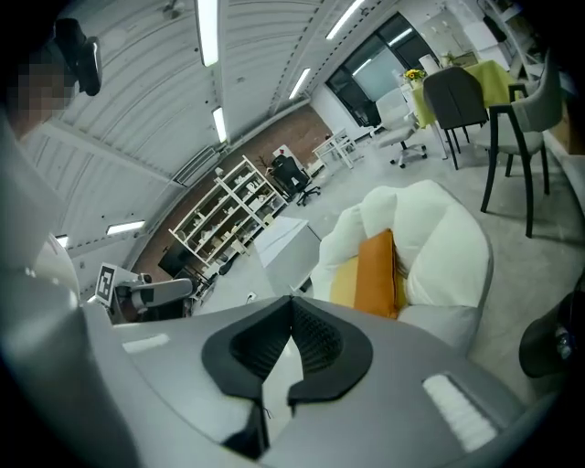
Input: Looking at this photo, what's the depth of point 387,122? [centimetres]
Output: 133
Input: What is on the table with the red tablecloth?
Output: The tablecloth is actually yellow-green, and there are yellow flowers on that table.
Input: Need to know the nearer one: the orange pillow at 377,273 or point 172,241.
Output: orange pillow at 377,273
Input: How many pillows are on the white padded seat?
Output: Two.
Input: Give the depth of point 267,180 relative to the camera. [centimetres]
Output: 389
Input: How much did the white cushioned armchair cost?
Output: The photo can't show that.
